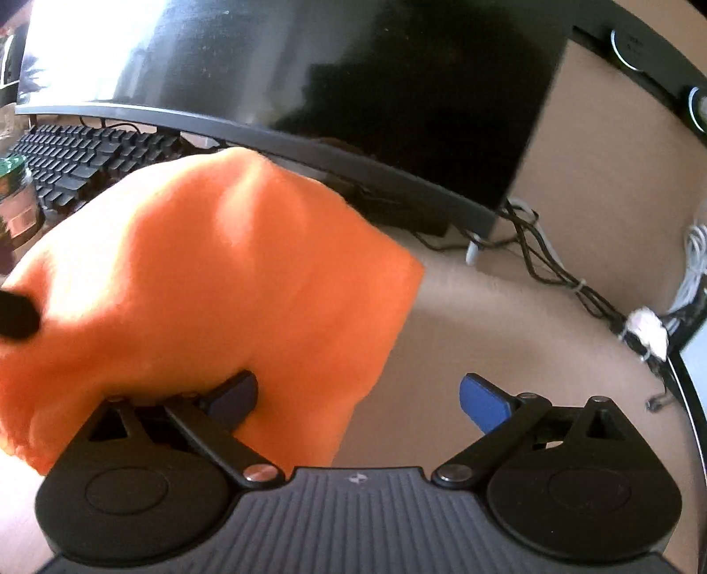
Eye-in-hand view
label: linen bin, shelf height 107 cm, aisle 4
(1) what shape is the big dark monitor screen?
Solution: a wide rectangle
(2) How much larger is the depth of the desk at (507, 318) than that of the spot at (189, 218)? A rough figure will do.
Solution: Around 7in, I think.
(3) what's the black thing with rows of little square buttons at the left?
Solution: a computer keyboard
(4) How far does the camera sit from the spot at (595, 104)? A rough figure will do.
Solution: Around 10in.
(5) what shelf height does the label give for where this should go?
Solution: the label gives a shelf height of 107 cm.
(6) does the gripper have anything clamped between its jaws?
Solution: no, the jaws are open and nothing is clamped between them.
